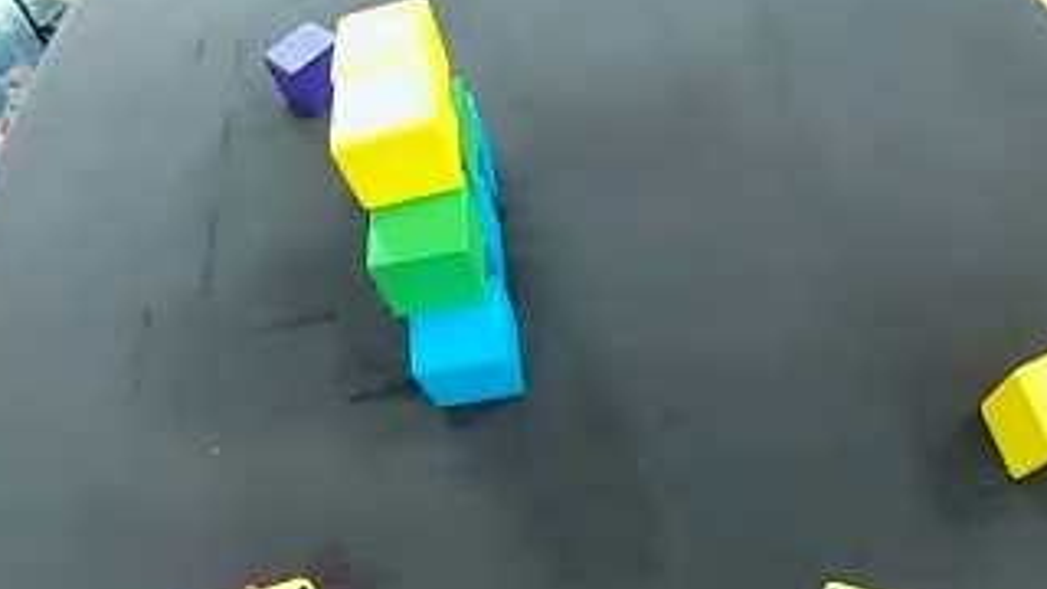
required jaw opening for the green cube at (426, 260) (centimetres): 3.2
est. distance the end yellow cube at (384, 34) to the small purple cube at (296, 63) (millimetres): 120
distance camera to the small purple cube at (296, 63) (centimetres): 28.1
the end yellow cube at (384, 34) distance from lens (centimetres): 18.8
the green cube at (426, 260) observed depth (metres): 0.189
